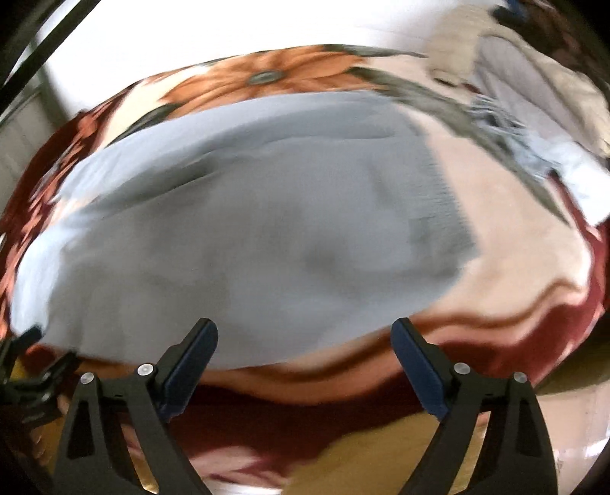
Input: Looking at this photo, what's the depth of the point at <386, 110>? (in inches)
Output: 9.3 in
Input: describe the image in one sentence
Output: A two-fingered gripper is over a piece of fabric laid out on a patterned blanket, with more fabric piled at the upper right.
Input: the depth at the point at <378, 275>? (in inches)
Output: 6.5 in
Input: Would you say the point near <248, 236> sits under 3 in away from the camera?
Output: No
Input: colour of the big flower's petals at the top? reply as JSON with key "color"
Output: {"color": "orange"}
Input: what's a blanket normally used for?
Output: It's used to keep someone warm, usually in bed.
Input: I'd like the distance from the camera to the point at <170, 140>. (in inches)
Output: 10.3 in
